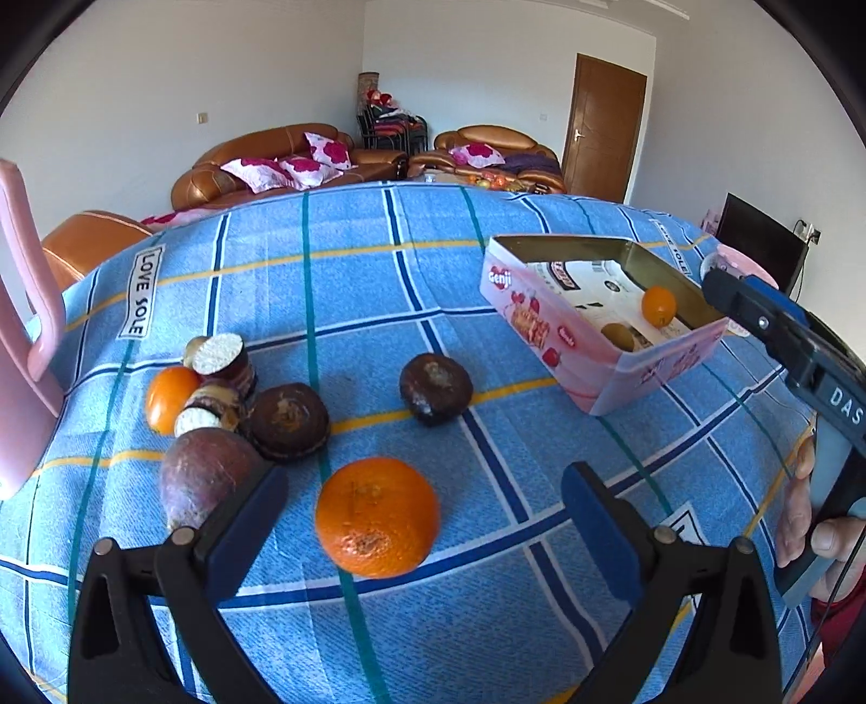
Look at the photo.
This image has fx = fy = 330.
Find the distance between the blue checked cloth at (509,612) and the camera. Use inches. 3.9 in
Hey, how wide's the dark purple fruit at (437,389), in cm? 3.5 cm
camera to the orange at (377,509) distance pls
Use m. 0.100 m
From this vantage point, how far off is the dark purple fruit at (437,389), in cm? 15.8 cm
